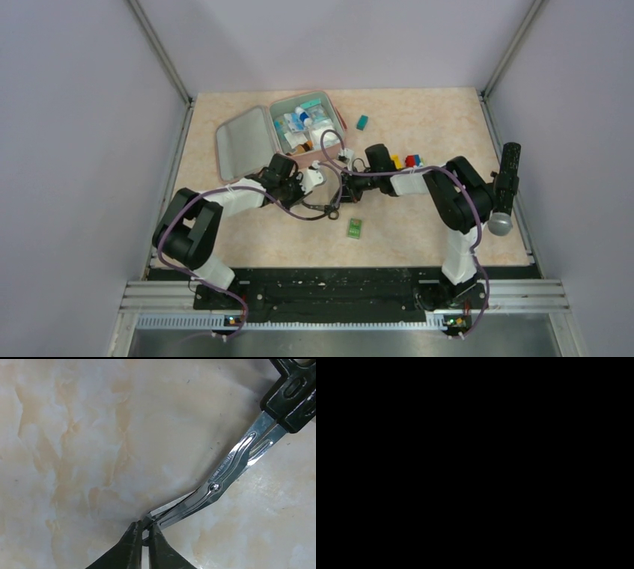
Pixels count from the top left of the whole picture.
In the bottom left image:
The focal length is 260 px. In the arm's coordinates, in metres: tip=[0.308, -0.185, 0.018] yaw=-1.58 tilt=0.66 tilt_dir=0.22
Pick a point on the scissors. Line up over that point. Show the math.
Scissors: at (220, 478)
Going straight down, the gripper lands at: (145, 528)
Gap right in the image ≈ 0.041 m
Gap up in the image ≈ 0.032 m
Image right, in the arm's axes = (cos(yaw), sin(yaw)) = (cos(-1.58), sin(-1.58)) = (-0.009, -1.000)
Image up, in the arm's axes = (-sin(yaw), cos(yaw)) = (1.000, -0.009)
Move = gap right · image right + gap up · image up = 0.041 · (-0.009, -1.000) + 0.032 · (1.000, -0.009) = (0.032, -0.041) m
New position = tip + move = (0.308, -0.185) + (0.032, -0.041) = (0.340, -0.226) m
Length of the move = √(0.032² + (-0.041)²) = 0.052 m
Already lined up (within 0.02 m)? 0.052 ≥ 0.02, so no
